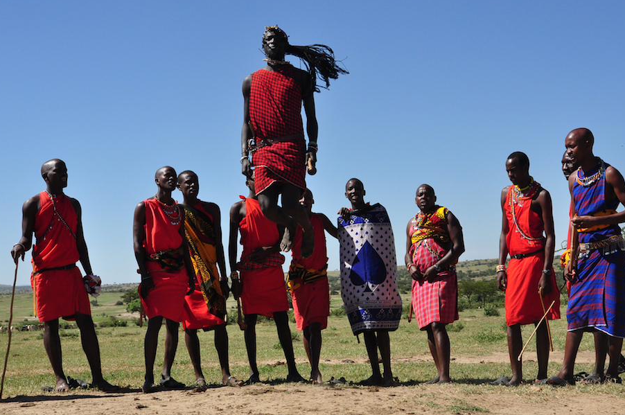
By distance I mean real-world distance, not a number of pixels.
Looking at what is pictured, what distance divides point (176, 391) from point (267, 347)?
950cm

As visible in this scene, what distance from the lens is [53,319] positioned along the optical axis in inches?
296

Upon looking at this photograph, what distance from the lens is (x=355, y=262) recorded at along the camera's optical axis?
7761 millimetres

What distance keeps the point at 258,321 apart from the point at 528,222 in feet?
65.5

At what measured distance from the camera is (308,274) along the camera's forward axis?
7781 millimetres

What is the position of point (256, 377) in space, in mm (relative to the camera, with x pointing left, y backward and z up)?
(632, -7461, -1902)

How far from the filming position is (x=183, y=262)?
7.62 m

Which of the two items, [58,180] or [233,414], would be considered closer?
[233,414]

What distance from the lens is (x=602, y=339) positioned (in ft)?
22.3

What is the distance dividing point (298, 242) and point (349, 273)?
72 centimetres

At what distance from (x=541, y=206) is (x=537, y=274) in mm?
762

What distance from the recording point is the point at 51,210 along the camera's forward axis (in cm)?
762

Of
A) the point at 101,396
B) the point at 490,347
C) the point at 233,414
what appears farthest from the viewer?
the point at 490,347

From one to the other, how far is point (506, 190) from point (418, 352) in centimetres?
670

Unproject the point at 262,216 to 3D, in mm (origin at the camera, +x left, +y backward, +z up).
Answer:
(579, -7761, -105)

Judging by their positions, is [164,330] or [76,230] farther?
[164,330]

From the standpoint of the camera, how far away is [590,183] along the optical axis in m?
6.91

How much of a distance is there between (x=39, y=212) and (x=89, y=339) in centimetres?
156

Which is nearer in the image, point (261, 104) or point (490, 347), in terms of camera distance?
point (261, 104)

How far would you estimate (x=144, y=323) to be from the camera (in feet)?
96.7

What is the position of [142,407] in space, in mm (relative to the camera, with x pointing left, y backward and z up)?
(1497, -5887, -1763)

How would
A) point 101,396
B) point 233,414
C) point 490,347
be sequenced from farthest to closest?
point 490,347 → point 101,396 → point 233,414

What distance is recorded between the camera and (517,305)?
735 centimetres
